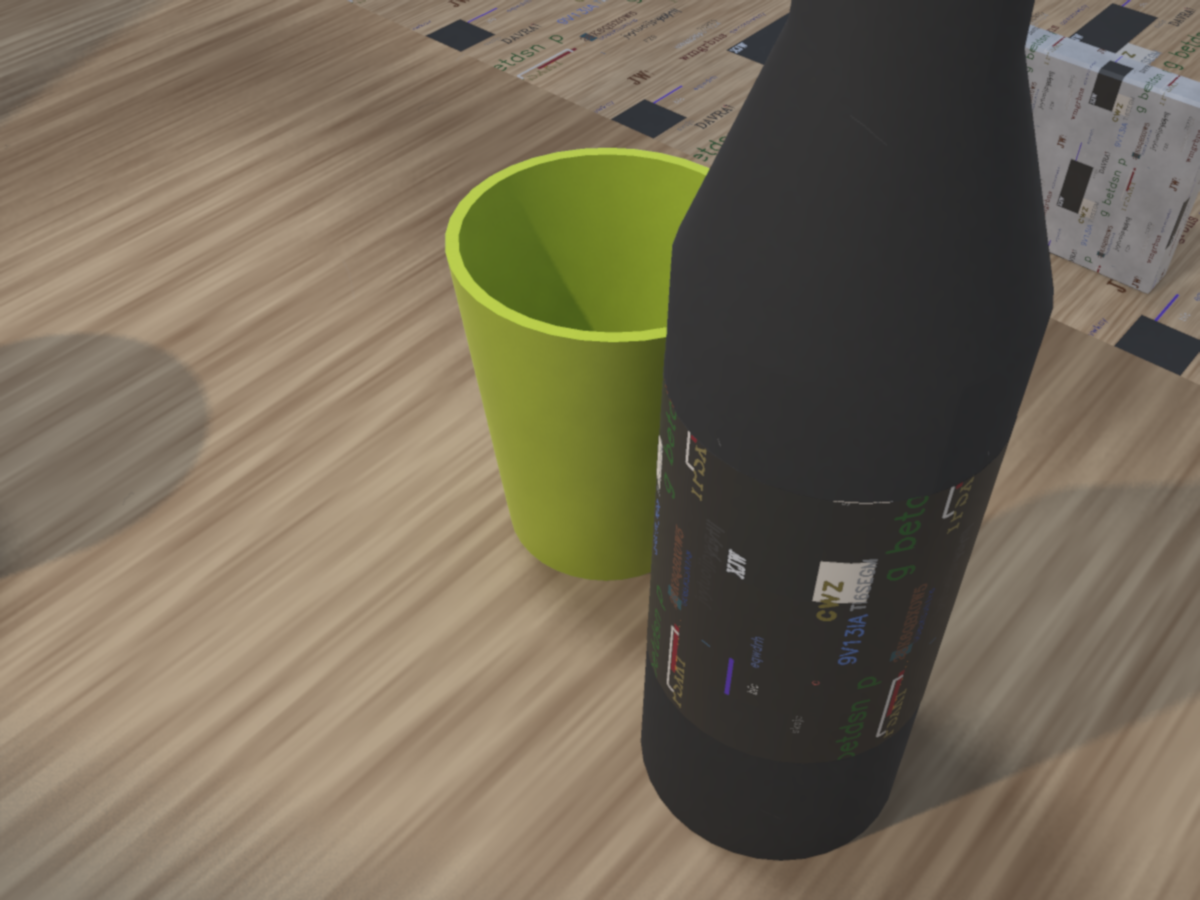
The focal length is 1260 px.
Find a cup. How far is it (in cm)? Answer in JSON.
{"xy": [568, 383], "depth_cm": 27.1}
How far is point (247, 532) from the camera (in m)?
0.341
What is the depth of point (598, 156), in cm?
31.0
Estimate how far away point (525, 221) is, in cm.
31.3
